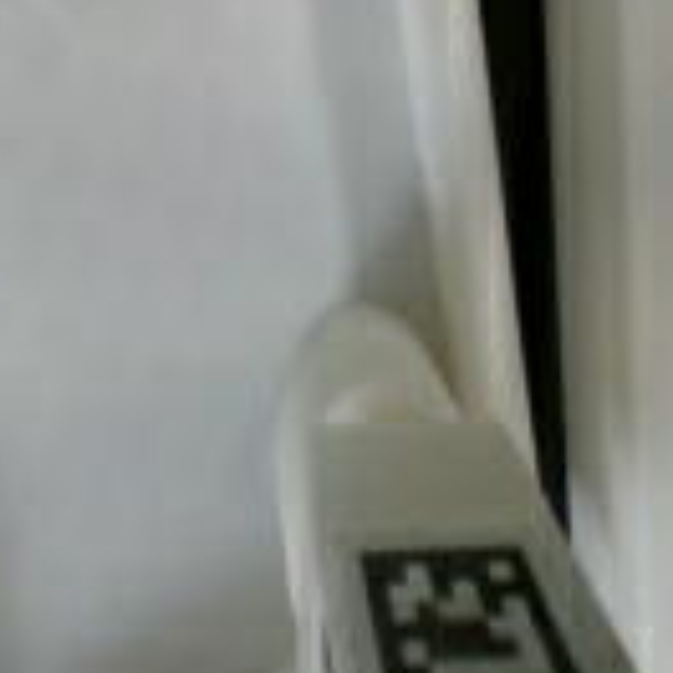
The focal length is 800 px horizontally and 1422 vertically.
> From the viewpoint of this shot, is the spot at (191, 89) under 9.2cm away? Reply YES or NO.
NO
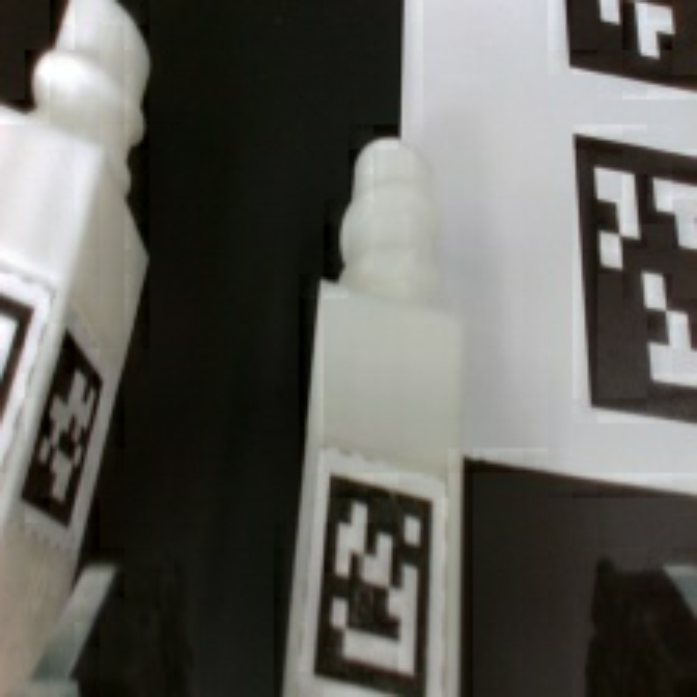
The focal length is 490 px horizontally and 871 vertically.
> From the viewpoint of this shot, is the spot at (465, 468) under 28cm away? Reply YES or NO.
YES
